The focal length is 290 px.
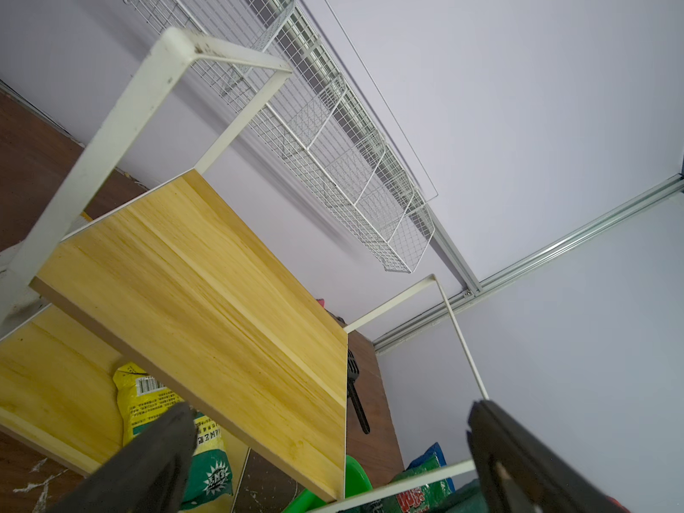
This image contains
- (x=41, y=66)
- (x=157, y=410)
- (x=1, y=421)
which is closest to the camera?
(x=1, y=421)

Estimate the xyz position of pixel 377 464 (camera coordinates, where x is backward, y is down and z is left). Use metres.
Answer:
(-0.690, 0.459, -0.081)

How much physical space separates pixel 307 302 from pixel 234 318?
13.3 centimetres

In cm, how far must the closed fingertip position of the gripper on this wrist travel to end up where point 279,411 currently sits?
18.1

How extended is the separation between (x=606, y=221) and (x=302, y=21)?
0.91 meters

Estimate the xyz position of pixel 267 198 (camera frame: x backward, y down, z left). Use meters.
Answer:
(-0.635, -0.122, 0.168)

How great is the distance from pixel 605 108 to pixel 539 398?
63.2 centimetres

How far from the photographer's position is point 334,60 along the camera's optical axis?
0.48 metres

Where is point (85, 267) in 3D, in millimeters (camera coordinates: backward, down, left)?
(-177, 6, 165)

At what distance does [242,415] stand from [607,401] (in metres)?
0.83

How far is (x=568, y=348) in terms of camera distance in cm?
75.9

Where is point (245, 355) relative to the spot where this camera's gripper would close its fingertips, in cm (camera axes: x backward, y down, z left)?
(-15.4, 3.2, 8.1)

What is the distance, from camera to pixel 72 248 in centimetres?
17.6

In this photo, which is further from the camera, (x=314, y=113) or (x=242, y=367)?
(x=314, y=113)

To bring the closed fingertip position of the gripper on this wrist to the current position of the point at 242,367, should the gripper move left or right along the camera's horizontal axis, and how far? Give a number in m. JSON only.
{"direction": "left", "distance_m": 0.081}

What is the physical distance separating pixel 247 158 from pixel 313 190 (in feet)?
0.51

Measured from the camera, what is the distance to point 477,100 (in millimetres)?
563

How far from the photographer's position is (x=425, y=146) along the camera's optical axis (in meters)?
0.60

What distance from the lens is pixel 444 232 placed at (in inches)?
29.50

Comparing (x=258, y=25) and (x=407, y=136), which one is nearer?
(x=258, y=25)

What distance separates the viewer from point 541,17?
0.49 metres

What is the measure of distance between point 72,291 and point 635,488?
951 millimetres

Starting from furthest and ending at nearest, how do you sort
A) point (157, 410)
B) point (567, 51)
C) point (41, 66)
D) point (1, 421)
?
point (567, 51)
point (41, 66)
point (157, 410)
point (1, 421)

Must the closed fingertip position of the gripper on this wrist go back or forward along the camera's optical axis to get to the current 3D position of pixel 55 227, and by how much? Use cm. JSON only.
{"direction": "forward", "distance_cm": 4.1}

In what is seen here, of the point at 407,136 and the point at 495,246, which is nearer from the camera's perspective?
the point at 407,136

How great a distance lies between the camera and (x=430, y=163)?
62.8 cm

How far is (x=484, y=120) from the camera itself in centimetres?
59.0
